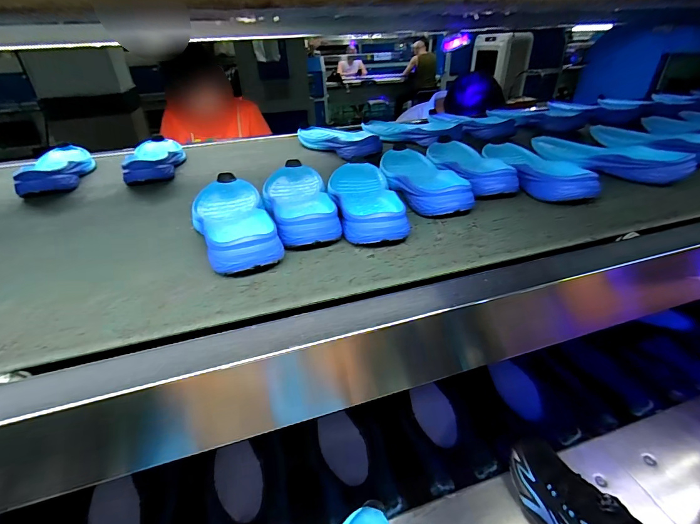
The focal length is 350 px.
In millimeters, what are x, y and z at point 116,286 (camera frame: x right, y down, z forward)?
(-252, 26, 381)

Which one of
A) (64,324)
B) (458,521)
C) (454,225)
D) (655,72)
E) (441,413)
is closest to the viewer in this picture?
(64,324)

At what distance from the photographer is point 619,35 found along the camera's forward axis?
1248mm

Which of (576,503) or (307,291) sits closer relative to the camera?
(307,291)

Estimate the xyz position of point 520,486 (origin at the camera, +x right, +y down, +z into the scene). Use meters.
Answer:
(0.266, 0.351, 0.551)

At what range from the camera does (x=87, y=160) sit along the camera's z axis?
707 mm

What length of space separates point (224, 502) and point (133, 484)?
15.1cm

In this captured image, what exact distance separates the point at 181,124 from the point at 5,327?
1075mm

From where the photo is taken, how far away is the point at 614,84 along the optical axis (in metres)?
1.318

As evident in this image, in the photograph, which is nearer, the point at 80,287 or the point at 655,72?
the point at 80,287

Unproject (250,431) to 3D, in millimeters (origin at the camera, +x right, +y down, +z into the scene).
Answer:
(-164, 280, 584)

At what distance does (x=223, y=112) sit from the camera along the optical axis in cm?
125.1

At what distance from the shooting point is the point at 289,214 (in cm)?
46.7

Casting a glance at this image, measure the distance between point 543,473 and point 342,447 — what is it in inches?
12.71

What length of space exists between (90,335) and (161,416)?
35.0 cm

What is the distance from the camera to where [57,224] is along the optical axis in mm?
514

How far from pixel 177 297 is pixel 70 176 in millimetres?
440

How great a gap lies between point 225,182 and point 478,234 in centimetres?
39.1

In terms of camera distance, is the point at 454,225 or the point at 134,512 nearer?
the point at 454,225

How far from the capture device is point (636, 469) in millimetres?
597

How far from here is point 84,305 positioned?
0.353 m

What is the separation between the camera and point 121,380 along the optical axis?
26.8cm

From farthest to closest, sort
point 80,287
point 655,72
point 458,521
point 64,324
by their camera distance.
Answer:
1. point 655,72
2. point 458,521
3. point 80,287
4. point 64,324
